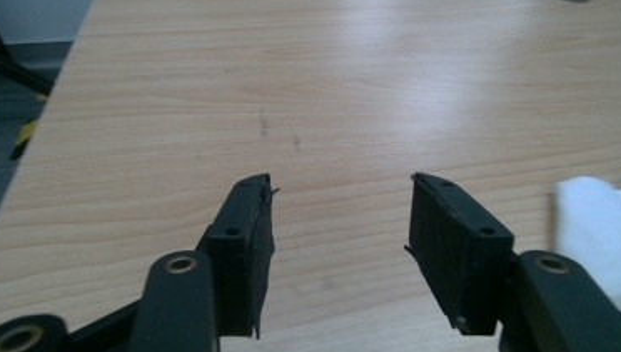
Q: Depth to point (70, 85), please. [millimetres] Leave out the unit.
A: 265
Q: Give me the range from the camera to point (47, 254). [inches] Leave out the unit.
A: 7
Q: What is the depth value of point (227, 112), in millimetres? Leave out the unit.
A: 257
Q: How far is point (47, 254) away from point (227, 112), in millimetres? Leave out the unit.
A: 137
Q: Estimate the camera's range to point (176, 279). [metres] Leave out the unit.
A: 0.06
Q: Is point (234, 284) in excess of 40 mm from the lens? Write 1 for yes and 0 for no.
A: 1
